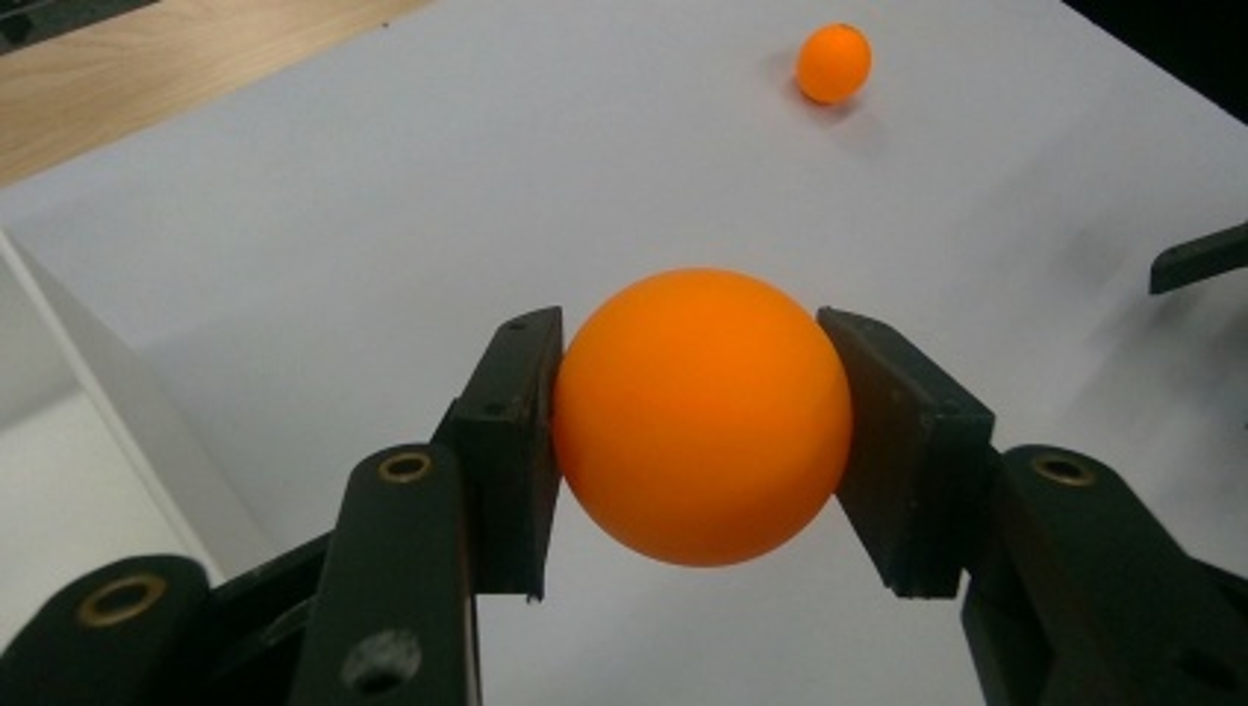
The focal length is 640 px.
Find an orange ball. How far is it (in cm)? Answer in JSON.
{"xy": [704, 425], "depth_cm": 7.8}
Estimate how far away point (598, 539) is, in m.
0.247
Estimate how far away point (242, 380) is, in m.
0.254
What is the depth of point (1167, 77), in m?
0.421
